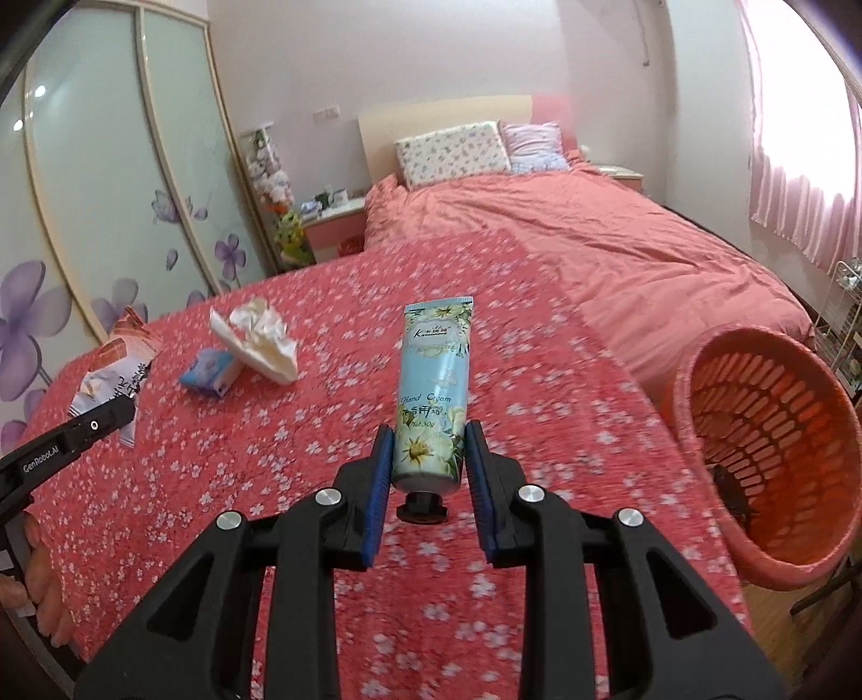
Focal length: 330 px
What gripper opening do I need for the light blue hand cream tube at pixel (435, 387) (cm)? It's about 2.5 centimeters across.
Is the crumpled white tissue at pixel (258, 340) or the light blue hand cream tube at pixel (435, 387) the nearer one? Looks like the light blue hand cream tube.
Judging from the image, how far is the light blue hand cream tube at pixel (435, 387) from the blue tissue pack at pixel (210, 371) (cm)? 26.2 centimeters or so.
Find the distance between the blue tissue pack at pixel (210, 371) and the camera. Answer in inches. 10.6 inches from the camera.
